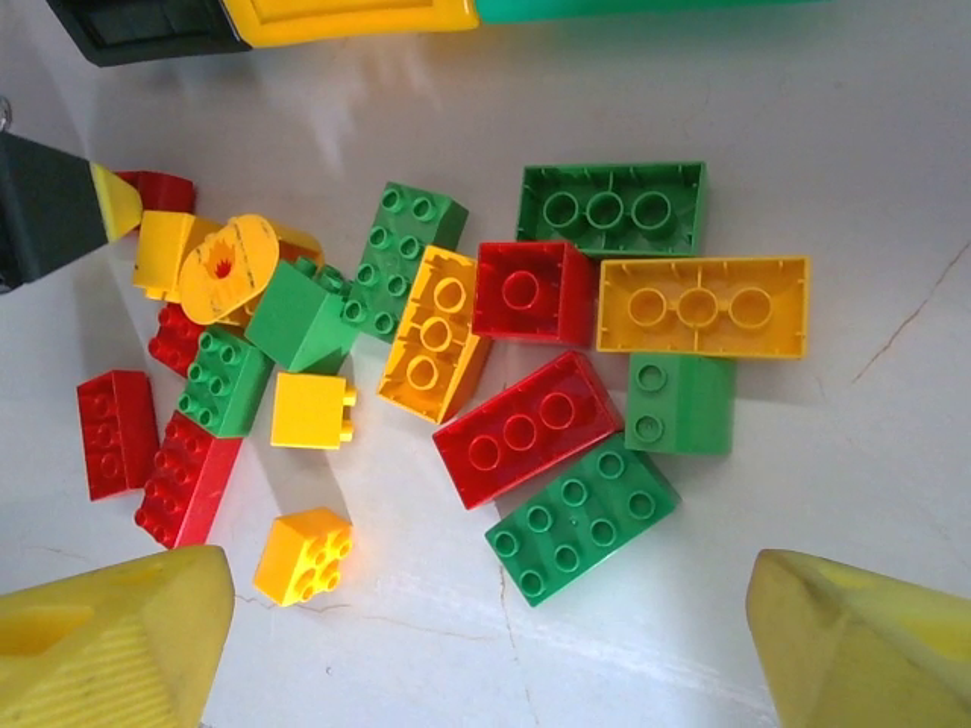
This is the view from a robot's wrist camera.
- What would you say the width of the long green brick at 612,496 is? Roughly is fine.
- 3 centimeters.
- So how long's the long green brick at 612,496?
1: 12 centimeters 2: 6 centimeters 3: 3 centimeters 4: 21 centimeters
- 2: 6 centimeters
